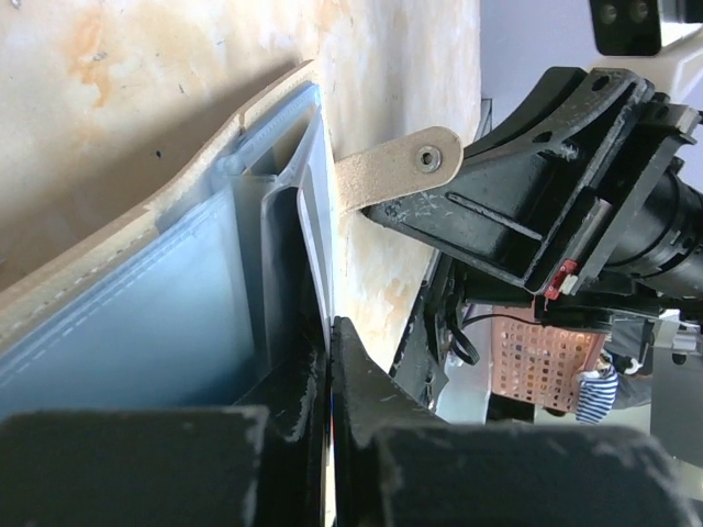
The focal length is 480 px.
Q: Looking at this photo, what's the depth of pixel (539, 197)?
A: approximately 22.4 cm
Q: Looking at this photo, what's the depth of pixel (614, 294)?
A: approximately 35.6 cm
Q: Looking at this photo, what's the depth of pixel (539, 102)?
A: approximately 22.7 cm
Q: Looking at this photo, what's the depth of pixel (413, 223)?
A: approximately 21.5 cm
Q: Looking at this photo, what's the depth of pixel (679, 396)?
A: approximately 93.3 cm
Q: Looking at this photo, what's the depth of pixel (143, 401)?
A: approximately 9.1 cm
